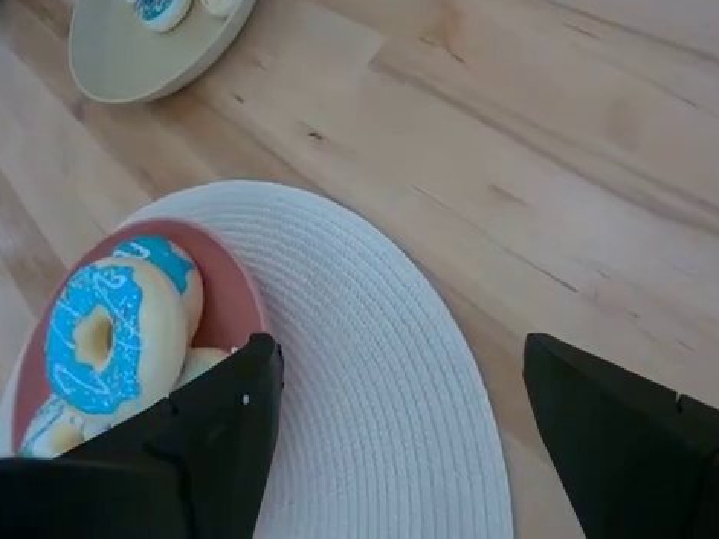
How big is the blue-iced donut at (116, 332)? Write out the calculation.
Real span ≈ 7.8 cm
Edge pixels: (100, 418), (132, 258)
Apparent span = √((132 - 100)² + (418 - 258)²) = 163 px
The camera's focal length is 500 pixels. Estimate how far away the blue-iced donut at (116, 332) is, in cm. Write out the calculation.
Distance from the camera = focal length · real span / apparent span = 500 · 7.8 / 163 = 23.9 cm
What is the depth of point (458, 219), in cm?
24.8
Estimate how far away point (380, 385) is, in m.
0.241
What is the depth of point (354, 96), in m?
0.296
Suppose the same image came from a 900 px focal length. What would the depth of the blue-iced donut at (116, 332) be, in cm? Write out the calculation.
Distance from the camera = focal length · real span / apparent span = 900 · 7.8 / 163 = 43.1 cm
